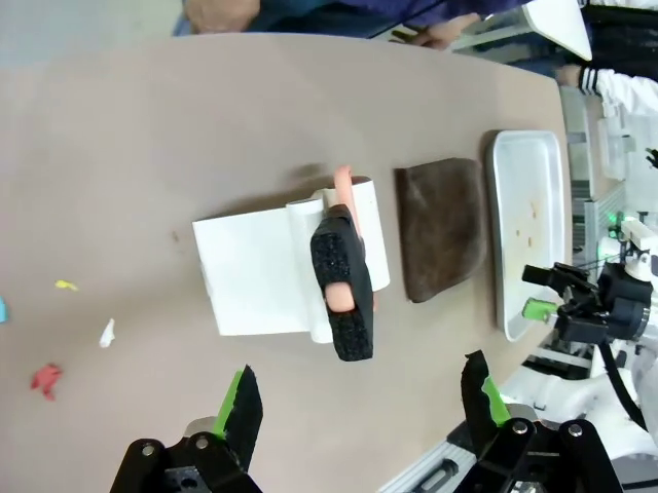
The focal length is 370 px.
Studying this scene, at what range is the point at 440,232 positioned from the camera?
1.508 feet

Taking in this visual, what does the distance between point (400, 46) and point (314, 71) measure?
142 millimetres

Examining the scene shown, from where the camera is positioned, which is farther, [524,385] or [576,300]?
[524,385]

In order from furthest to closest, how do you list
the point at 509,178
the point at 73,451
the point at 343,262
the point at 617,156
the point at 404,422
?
the point at 617,156, the point at 509,178, the point at 404,422, the point at 73,451, the point at 343,262

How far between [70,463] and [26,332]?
127 millimetres

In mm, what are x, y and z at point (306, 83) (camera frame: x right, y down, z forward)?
(-22, -165, 341)

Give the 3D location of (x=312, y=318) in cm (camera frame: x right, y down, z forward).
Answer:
(-1.3, 5.0, 27.7)

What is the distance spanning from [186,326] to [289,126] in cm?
20.2

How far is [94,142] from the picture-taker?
23.8 centimetres

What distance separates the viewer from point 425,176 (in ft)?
1.427

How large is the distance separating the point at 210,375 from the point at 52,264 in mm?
167

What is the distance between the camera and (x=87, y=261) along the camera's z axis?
0.805ft

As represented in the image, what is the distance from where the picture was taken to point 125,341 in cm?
26.7

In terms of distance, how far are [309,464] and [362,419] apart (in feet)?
0.283

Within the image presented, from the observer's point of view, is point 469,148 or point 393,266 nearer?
point 393,266

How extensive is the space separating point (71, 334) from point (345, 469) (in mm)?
362

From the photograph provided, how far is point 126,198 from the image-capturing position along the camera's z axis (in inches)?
10.20

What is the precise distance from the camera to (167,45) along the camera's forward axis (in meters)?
0.259

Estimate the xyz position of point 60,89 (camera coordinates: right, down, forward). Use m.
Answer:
(-0.206, -0.125, 0.214)

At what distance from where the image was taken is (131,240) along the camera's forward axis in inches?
10.41

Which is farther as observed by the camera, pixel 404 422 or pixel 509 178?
pixel 509 178

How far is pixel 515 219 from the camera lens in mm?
597

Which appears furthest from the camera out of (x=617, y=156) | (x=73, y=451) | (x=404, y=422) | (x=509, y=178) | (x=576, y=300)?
(x=617, y=156)
